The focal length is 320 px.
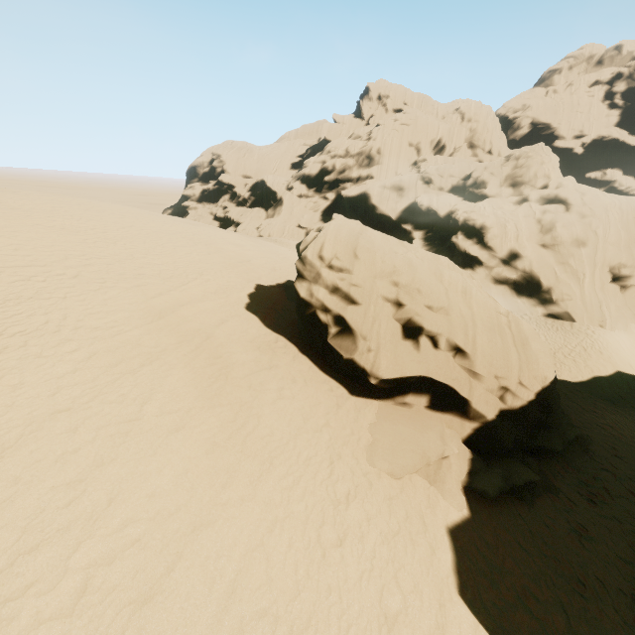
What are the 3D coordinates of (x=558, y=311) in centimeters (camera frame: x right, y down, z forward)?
(1601, -43, 2112)

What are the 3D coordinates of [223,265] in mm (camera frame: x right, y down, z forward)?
(-4674, -2597, 15828)

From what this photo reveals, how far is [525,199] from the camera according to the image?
2958 centimetres

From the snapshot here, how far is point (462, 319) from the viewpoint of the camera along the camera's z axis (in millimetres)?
9383

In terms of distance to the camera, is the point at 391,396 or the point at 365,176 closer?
the point at 391,396

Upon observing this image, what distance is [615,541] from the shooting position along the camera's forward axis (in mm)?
7512

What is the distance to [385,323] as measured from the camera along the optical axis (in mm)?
9430

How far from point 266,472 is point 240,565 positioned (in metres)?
1.60

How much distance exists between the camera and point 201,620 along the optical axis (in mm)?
3977

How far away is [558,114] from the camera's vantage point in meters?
60.2

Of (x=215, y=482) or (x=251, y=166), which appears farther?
(x=251, y=166)

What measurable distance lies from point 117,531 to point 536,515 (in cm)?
887

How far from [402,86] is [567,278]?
5191 centimetres

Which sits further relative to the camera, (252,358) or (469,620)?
(252,358)

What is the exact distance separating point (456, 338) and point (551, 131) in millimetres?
74752

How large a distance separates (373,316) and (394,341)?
3.18 feet

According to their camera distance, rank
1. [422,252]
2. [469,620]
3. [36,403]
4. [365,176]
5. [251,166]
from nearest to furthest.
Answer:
[469,620]
[36,403]
[422,252]
[365,176]
[251,166]

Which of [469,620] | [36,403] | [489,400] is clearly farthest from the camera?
[489,400]

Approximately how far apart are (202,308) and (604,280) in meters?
28.0

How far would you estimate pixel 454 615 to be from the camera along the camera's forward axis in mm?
5047

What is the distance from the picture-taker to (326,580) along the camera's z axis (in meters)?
4.86

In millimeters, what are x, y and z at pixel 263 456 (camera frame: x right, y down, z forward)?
(-1088, 2804, 6387)

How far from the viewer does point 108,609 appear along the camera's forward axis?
375 centimetres
